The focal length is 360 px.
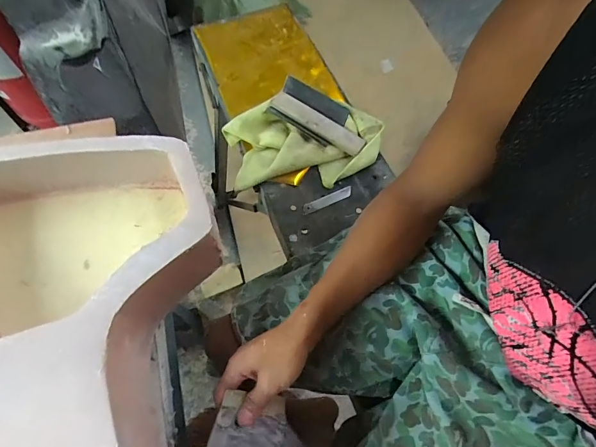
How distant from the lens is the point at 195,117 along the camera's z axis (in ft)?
5.298

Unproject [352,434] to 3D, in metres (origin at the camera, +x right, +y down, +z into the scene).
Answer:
(0.076, 0.295, 0.502)

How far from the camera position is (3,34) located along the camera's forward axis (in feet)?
3.715

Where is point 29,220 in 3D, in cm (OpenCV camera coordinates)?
(-37.6, -0.4, 50.4)

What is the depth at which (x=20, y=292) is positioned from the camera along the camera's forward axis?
462mm

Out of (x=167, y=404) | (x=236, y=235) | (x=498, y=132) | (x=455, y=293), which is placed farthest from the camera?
(x=236, y=235)

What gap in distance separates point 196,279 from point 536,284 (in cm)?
39.4

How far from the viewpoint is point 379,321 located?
18.13 inches

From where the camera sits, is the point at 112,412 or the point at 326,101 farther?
the point at 326,101

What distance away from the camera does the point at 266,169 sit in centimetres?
67.1

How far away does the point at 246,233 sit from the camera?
1395mm

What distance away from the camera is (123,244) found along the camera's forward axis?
0.498m

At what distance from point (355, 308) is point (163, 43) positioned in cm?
132.7

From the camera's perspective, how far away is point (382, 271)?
48.1 centimetres

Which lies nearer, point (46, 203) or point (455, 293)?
point (455, 293)

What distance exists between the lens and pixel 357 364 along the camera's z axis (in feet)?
1.529

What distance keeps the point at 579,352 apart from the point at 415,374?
0.712 ft

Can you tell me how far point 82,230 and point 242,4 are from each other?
1701 mm

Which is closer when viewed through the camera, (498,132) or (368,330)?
(498,132)

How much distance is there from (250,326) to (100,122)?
47.4cm

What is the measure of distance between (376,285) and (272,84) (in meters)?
0.518

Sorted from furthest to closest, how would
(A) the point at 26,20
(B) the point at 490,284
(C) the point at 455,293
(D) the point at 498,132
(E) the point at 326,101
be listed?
(A) the point at 26,20 → (E) the point at 326,101 → (C) the point at 455,293 → (B) the point at 490,284 → (D) the point at 498,132

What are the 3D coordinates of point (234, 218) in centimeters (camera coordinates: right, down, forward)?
(-24.5, -2.1, 138.3)
